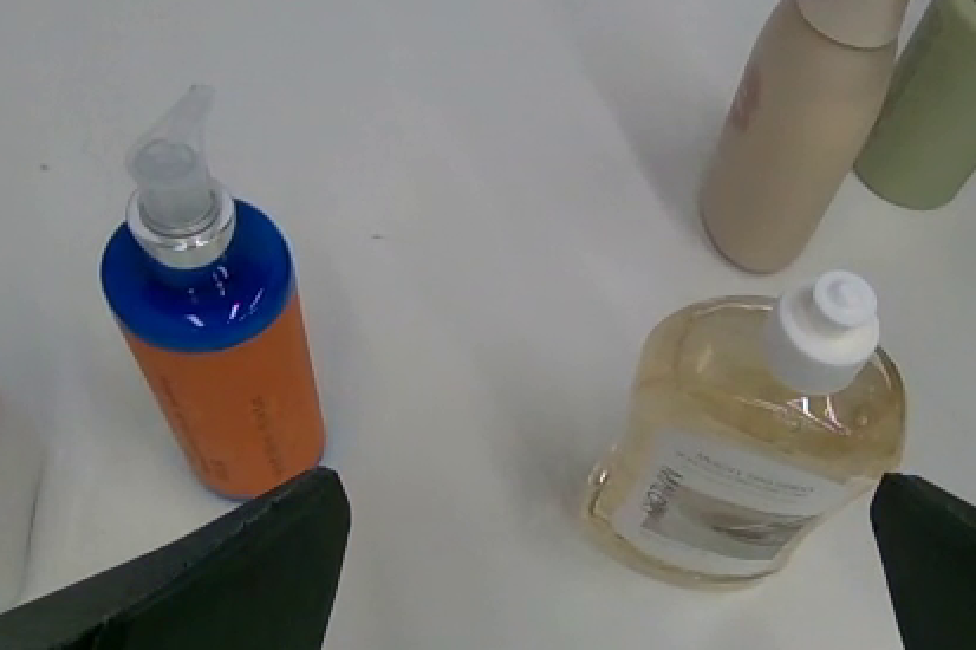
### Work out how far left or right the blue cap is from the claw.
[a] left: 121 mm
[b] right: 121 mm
a

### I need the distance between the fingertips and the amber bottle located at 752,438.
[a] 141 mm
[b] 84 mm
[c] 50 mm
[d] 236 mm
a

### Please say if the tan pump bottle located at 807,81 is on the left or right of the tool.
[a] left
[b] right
b

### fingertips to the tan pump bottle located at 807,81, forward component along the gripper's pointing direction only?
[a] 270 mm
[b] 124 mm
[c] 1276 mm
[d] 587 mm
a

